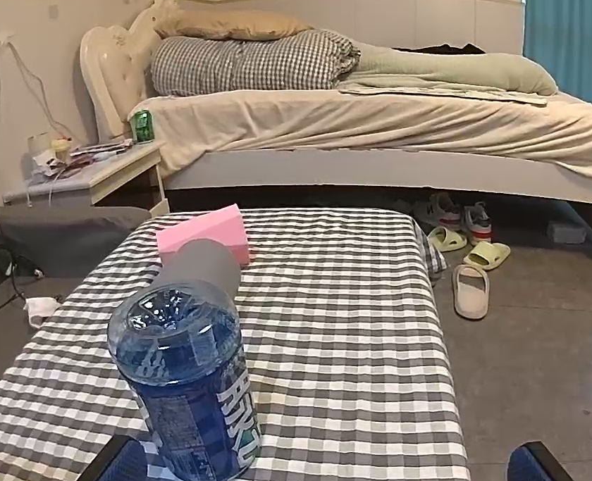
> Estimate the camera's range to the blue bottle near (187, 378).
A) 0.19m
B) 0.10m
A
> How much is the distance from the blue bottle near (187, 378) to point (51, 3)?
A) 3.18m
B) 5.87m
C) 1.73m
C
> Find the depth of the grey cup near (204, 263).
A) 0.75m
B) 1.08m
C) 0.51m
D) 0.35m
D
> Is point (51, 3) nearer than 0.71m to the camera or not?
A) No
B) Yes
A
